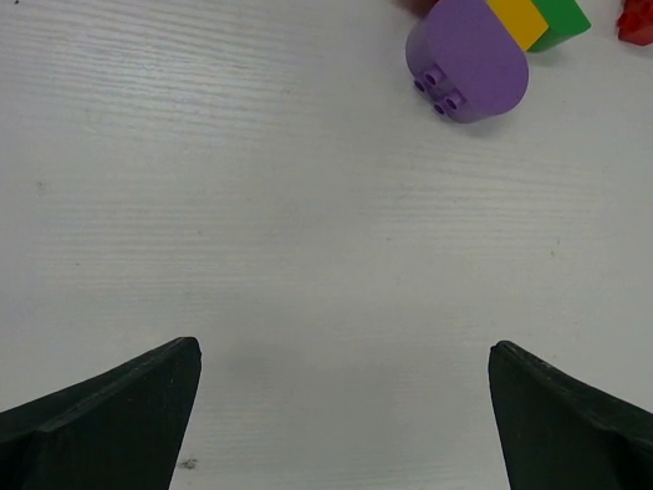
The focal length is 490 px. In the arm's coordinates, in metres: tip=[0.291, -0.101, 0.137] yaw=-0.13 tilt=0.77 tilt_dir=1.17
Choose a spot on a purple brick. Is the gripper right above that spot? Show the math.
Purple brick: at (467, 64)
Where the gripper would land: (291, 293)
Gap right in the image: about 0.083 m
Gap up in the image: about 0.117 m
Image right, in the arm's axes = (cos(yaw), sin(yaw)) = (cos(-0.13), sin(-0.13)) = (0.992, -0.130)
Image up, in the arm's axes = (-sin(yaw), cos(yaw)) = (0.130, 0.992)
Move = gap right * image right + gap up * image up = 0.083 * (0.992, -0.130) + 0.117 * (0.130, 0.992) = (0.098, 0.105) m
New position = tip + move = (0.291, -0.101) + (0.098, 0.105) = (0.389, 0.004) m
Length of the move = sqrt(0.098^2 + 0.105^2) = 0.144 m
Lined up (within 0.02 m)? 0.144 >= 0.02, so no
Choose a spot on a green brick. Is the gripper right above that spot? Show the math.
Green brick: at (569, 10)
Where the gripper would land: (291, 293)
Gap right in the image: about 0.137 m
Gap up in the image: about 0.146 m
Image right, in the arm's axes = (cos(yaw), sin(yaw)) = (cos(-0.13), sin(-0.13)) = (0.992, -0.130)
Image up, in the arm's axes = (-sin(yaw), cos(yaw)) = (0.130, 0.992)
Move = gap right * image right + gap up * image up = 0.137 * (0.992, -0.130) + 0.146 * (0.130, 0.992) = (0.155, 0.127) m
New position = tip + move = (0.291, -0.101) + (0.155, 0.127) = (0.446, 0.026) m
Length of the move = sqrt(0.155^2 + 0.127^2) = 0.200 m
Lined up (within 0.02 m)? 0.200 >= 0.02, so no
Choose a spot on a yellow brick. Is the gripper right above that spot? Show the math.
Yellow brick: at (521, 19)
Where the gripper would land: (291, 293)
Gap right in the image: about 0.111 m
Gap up in the image: about 0.140 m
Image right, in the arm's axes = (cos(yaw), sin(yaw)) = (cos(-0.13), sin(-0.13)) = (0.992, -0.130)
Image up, in the arm's axes = (-sin(yaw), cos(yaw)) = (0.130, 0.992)
Move = gap right * image right + gap up * image up = 0.111 * (0.992, -0.130) + 0.140 * (0.130, 0.992) = (0.128, 0.124) m
New position = tip + move = (0.291, -0.101) + (0.128, 0.124) = (0.419, 0.023) m
Length of the move = sqrt(0.128^2 + 0.124^2) = 0.178 m
Lined up (within 0.02 m)? 0.178 >= 0.02, so no
